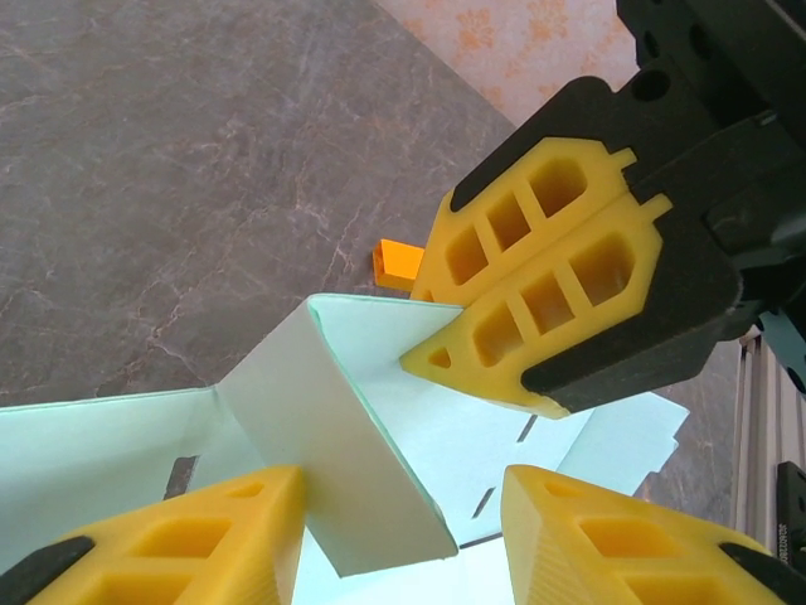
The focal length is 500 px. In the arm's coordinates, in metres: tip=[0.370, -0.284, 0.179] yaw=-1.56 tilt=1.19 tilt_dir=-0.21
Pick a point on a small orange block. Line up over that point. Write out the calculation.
Small orange block: pixel (396, 261)
Going straight down, the gripper lands at: (221, 602)
Gap right in the picture ~ 0.070 m
Gap up in the picture ~ 0.212 m
Picture right, in the arm's axes = (cos(yaw), sin(yaw)) = (cos(-1.56), sin(-1.56)) = (0.011, -1.000)
Picture up, in the arm's axes = (-sin(yaw), cos(yaw)) = (1.000, 0.011)
Move = gap right * picture right + gap up * picture up = 0.070 * (0.011, -1.000) + 0.212 * (1.000, 0.011) = (0.213, -0.068) m
Goal = tip + move = (0.370, -0.284) + (0.213, -0.068) = (0.583, -0.352) m
Distance to move = sqrt(0.213**2 + (-0.068)**2) = 0.224 m
Lined up before the move (within 0.02 m)? 0.224 >= 0.02, so no
